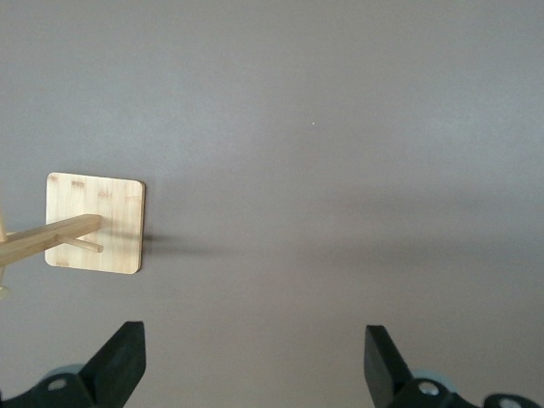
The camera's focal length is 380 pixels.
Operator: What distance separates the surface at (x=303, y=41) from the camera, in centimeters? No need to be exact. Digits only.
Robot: 60
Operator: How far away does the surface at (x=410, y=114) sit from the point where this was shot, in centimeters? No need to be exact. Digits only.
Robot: 61
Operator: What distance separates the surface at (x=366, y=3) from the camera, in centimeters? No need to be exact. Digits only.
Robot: 59
